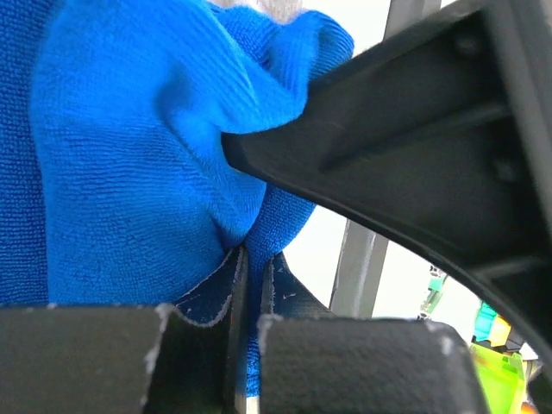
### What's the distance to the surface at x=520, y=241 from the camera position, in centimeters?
About 8.3cm.

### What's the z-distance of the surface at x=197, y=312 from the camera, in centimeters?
7.4cm, roughly.

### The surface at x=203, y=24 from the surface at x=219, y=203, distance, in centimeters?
Around 5.7cm, point to point.

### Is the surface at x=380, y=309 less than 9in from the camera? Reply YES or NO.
NO

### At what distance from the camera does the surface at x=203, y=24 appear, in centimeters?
8.7cm.

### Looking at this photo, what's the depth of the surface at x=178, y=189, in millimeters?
Estimated at 113mm.

